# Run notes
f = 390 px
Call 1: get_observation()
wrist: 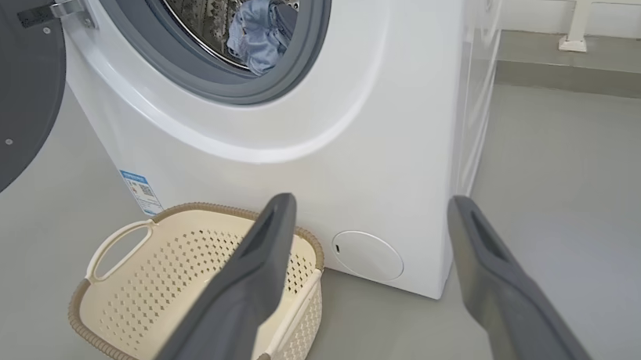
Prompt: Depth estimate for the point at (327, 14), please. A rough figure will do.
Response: approximately 35 cm

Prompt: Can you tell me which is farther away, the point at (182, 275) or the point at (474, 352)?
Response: the point at (182, 275)

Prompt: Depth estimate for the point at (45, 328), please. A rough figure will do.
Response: approximately 64 cm

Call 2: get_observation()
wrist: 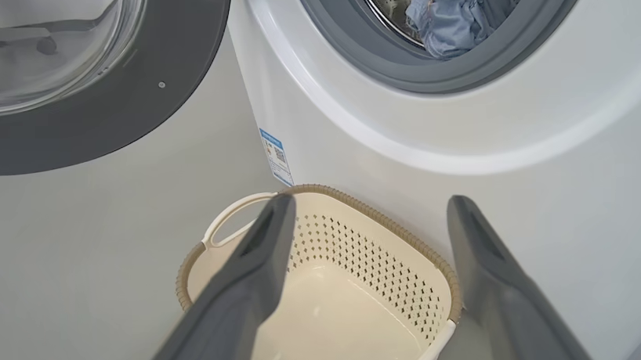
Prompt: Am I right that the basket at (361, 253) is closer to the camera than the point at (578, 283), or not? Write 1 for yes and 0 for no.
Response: 0

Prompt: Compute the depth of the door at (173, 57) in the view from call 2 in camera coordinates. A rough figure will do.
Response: approximately 45 cm

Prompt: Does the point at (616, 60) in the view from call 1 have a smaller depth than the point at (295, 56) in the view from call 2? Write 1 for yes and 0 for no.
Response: 0

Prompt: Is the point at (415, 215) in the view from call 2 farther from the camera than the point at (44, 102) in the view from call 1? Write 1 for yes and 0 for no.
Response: 0

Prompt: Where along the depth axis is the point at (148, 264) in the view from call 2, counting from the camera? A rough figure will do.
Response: approximately 64 cm

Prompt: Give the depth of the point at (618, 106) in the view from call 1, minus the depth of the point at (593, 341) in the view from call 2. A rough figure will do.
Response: 51 cm

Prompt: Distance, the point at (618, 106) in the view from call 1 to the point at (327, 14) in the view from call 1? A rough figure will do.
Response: approximately 85 cm

